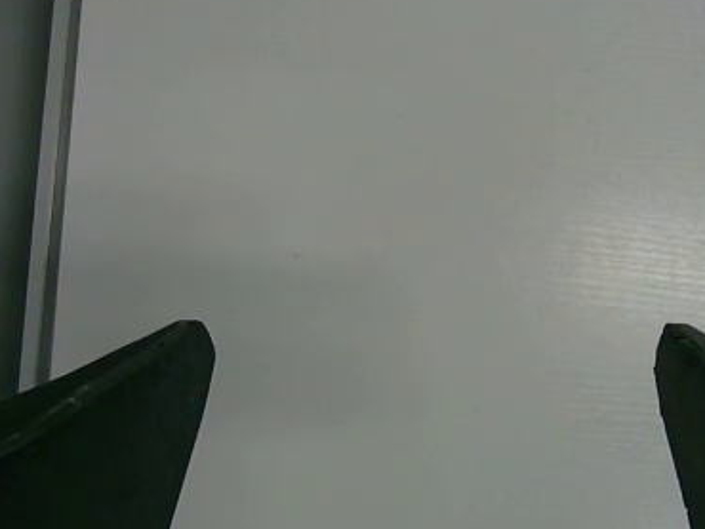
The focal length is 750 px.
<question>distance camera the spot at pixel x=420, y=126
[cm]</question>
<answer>approx. 40.2 cm</answer>
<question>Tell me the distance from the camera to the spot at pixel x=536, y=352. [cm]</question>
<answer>approx. 39.5 cm</answer>
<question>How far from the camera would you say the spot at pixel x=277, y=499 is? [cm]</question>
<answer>approx. 41.4 cm</answer>
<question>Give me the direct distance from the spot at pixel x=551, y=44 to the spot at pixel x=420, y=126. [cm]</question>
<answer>approx. 8.5 cm</answer>
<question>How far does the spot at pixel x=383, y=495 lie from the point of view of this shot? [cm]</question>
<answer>approx. 40.6 cm</answer>
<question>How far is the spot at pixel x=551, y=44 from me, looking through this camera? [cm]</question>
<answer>approx. 39.3 cm</answer>
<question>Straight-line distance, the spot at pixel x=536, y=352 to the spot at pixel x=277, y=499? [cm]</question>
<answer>approx. 16.1 cm</answer>
